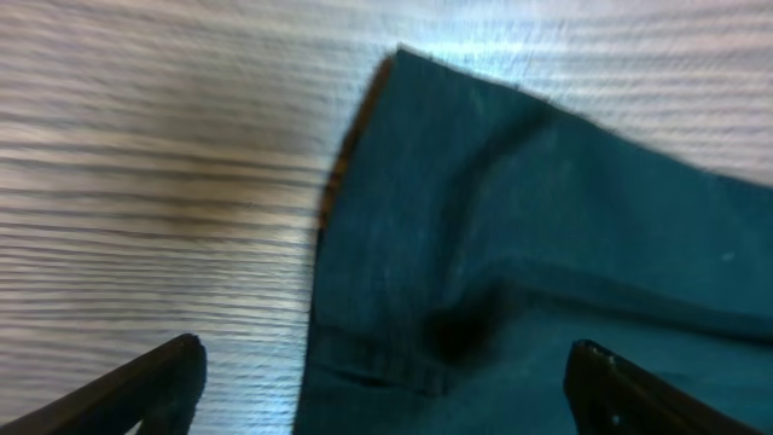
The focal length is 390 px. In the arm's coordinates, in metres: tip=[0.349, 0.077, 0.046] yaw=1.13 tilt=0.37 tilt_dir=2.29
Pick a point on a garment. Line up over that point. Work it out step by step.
Garment: pixel (527, 237)
Spot straight below the gripper: (362, 291)
Error right in the image ~ 0.064 m
Error up in the image ~ 0.019 m
Image right, in the arm's axes = (cos(yaw), sin(yaw)) = (cos(1.13), sin(1.13)) = (0.427, 0.904)
Image up, in the arm's axes = (-sin(yaw), cos(yaw)) = (-0.904, 0.427)
Move = error right * image right + error up * image up = 0.064 * (0.427, 0.904) + 0.019 * (-0.904, 0.427) = (0.010, 0.066) m
Goal = tip + move = (0.349, 0.077) + (0.010, 0.066) = (0.359, 0.143) m
Distance to move = sqrt(0.010**2 + 0.066**2) = 0.067 m
Lined up before the move (within 0.02 m)? 0.067 >= 0.02, so no
